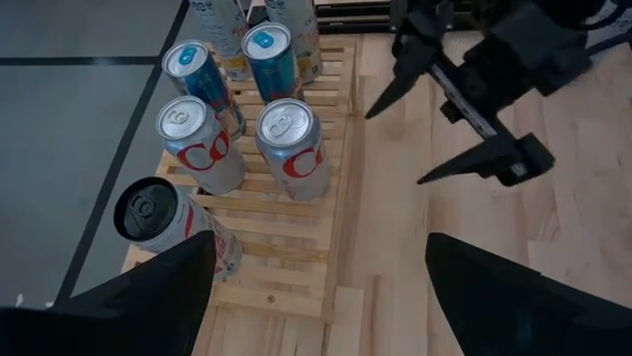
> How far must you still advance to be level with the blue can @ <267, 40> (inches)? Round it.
In the gripper's forward direction, the gap from the tips to the blue can @ <267, 40> measures 11 inches.
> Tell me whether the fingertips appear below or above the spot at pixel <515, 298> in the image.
In the image, the fingertips are above the spot at pixel <515, 298>.
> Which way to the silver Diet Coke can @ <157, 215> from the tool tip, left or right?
Relative to my fingers, the silver Diet Coke can @ <157, 215> is on my left.
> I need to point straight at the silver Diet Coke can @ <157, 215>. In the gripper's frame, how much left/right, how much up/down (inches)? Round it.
To center the silver Diet Coke can @ <157, 215> on the tool axis, the gripper moves 5 inches left and 2 inches down.
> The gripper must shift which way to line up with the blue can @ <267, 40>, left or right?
To reach the blue can @ <267, 40>, the hand has to go left.
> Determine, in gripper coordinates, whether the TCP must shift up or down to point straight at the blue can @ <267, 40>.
To aim directly at the blue can @ <267, 40>, the end effector must shift, in its own frame, up.
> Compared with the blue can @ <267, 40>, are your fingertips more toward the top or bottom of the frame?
The fingertips are closer to the bottom edge than the blue can @ <267, 40>.
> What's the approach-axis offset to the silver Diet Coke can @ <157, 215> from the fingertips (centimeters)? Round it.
The approach depth from the fingertips to the silver Diet Coke can @ <157, 215> is about 14 centimeters.
